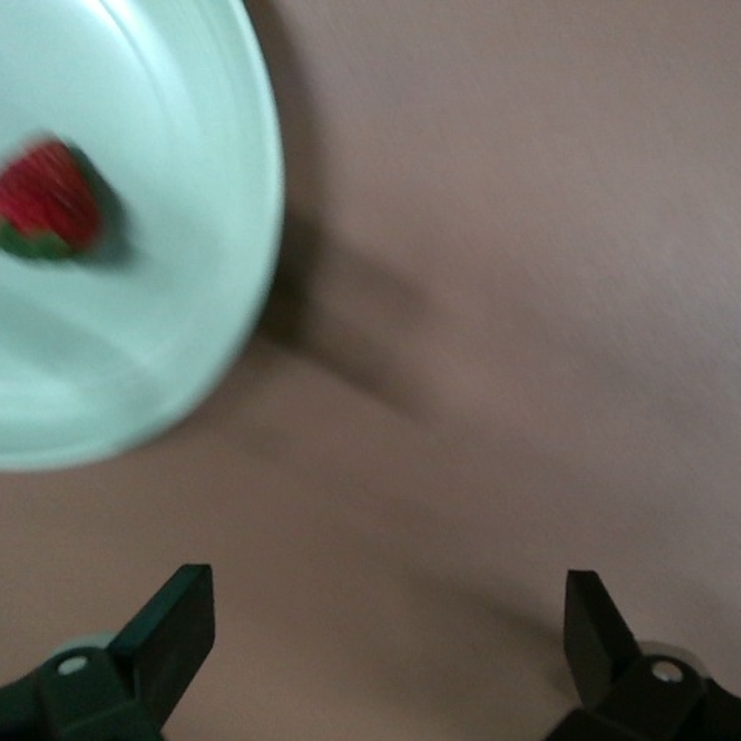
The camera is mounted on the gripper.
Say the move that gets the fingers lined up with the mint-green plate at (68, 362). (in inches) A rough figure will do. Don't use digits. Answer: five inches to the left, then three inches up
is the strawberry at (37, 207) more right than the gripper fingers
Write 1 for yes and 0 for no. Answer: 0
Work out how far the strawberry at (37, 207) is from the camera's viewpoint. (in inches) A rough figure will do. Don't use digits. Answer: seven inches
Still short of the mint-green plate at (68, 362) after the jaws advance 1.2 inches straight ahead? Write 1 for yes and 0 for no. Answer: 1
